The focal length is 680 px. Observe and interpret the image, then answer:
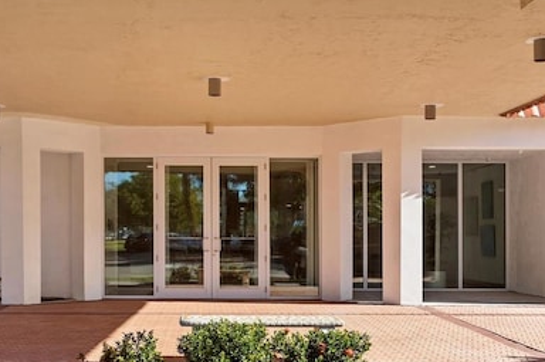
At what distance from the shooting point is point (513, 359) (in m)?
8.22

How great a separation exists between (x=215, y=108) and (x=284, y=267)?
4.09 metres

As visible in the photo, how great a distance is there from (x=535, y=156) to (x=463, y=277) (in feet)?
10.5

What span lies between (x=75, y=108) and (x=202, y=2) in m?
6.20

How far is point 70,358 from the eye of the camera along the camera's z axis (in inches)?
309

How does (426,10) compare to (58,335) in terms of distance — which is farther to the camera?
(58,335)

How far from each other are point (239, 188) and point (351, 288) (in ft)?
10.3

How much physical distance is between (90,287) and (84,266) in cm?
46

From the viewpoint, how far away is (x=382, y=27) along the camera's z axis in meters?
7.53

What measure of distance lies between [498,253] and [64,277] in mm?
9963

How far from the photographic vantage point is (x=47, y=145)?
13169mm

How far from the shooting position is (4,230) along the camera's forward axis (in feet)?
41.5

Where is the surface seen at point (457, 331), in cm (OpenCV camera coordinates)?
(275, 225, 1029)

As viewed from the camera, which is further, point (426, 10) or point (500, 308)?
point (500, 308)

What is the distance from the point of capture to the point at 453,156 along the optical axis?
15688 mm

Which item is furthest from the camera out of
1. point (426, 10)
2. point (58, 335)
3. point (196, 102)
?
point (196, 102)

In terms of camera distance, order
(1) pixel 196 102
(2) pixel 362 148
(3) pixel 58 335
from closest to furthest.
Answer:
(3) pixel 58 335 < (1) pixel 196 102 < (2) pixel 362 148

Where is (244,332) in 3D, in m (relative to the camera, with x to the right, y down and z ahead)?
(-0.26, 1.41, 6.26)

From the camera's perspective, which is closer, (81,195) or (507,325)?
(507,325)

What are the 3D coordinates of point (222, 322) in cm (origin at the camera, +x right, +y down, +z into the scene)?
(-49, 137, 649)

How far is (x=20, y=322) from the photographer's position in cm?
1057

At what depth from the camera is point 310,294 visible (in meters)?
14.4

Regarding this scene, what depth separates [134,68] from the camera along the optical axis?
9.15m
